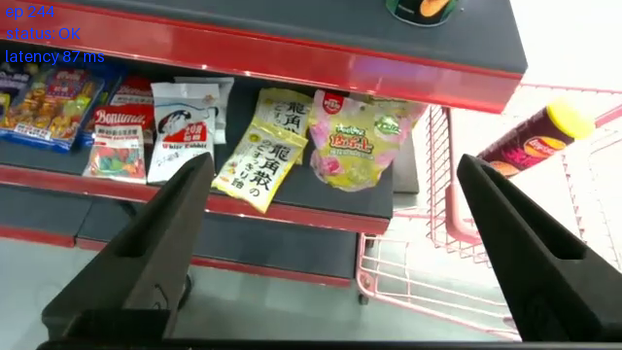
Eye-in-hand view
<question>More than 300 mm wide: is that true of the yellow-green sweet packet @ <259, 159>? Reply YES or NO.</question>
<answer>NO</answer>
